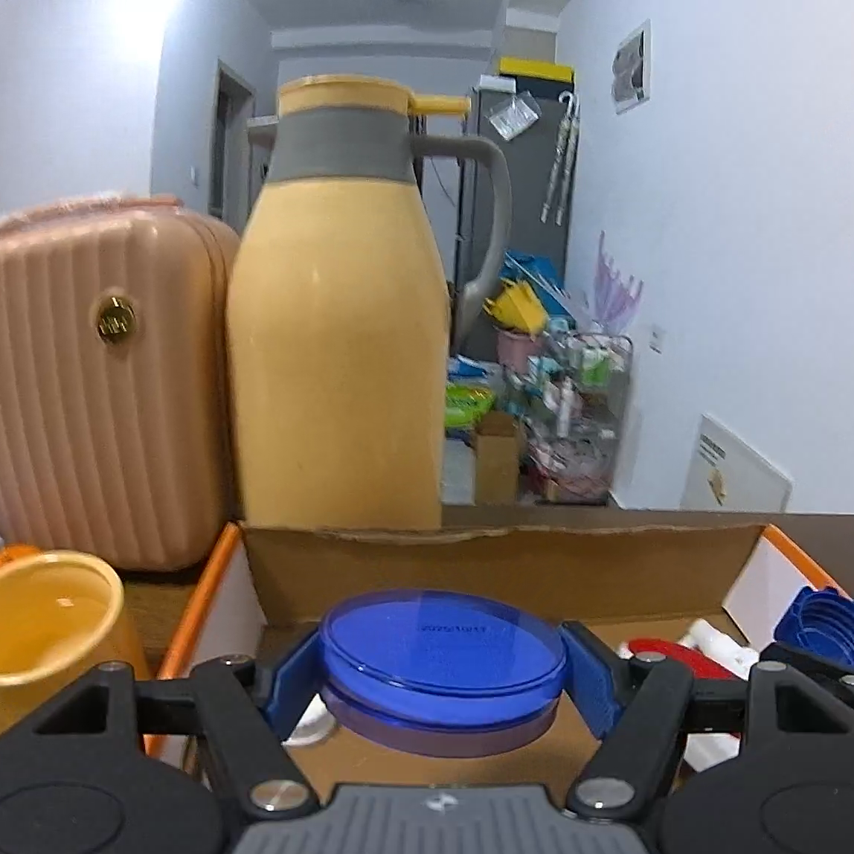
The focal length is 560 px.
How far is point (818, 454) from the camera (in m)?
0.90
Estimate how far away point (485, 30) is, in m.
3.09
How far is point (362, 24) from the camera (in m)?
3.06
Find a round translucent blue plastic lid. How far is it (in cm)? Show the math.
Pixel: (443, 655)
Endpoints: (320, 660), (563, 689)
Size in the image = √((563 - 320)² + (689 - 660)²) = 245 px
Physical size ≈ 5.7 cm
Distance = focal length · physical size / size in the image = 560 · 5.7 / 245 = 13.0 cm
